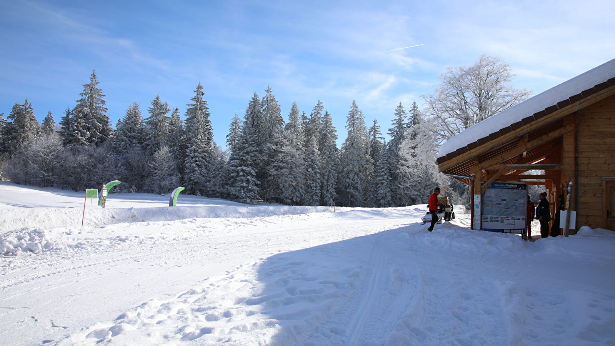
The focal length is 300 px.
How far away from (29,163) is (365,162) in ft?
136

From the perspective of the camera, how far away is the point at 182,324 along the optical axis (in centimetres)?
387

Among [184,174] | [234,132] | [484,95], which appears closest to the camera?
[484,95]

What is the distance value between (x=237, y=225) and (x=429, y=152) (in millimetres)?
15608

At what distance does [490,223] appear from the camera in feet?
33.4

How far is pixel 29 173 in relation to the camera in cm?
3366

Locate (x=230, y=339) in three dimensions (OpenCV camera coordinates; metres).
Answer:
(-0.88, 1.92, 3.46)

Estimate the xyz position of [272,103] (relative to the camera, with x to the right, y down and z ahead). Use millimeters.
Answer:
(-4679, -9280, 40094)

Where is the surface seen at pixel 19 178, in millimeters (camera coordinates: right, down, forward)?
(-32296, 625, 33625)

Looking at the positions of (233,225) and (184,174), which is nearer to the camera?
(233,225)

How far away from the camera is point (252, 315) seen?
413cm

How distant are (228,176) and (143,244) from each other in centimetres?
2910

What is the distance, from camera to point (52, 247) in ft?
27.8

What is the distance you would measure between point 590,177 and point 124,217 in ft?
63.2

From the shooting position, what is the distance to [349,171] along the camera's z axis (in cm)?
4397

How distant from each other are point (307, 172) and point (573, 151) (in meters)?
32.6

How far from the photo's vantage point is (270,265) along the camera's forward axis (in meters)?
6.80

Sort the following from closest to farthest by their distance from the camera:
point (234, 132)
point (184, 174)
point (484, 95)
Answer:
point (484, 95) → point (184, 174) → point (234, 132)

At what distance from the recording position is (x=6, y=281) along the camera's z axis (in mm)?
5789

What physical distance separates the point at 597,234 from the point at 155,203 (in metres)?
25.4

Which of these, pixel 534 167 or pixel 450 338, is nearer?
pixel 450 338

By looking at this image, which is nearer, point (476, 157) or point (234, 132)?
point (476, 157)

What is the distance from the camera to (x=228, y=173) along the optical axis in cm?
3825
